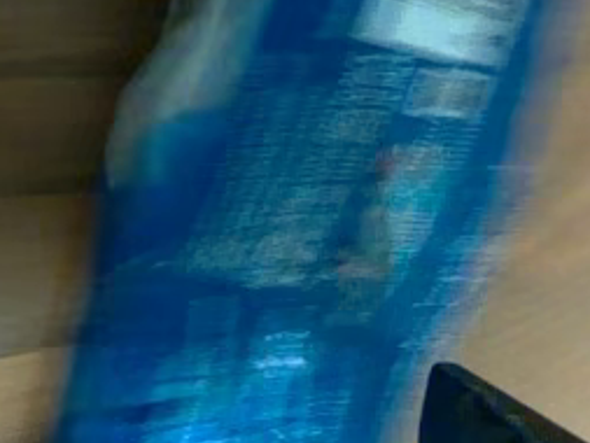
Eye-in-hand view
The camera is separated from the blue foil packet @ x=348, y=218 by 11.2 cm.
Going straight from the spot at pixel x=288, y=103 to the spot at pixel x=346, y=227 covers 2.1 cm.
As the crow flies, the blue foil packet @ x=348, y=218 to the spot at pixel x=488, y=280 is 9.4 cm.
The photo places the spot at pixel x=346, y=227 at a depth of 11.2 cm.
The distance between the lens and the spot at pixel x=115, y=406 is 10.4 cm.
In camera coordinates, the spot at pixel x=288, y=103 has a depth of 10.0 cm.
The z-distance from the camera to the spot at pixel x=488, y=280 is 19.7 cm.
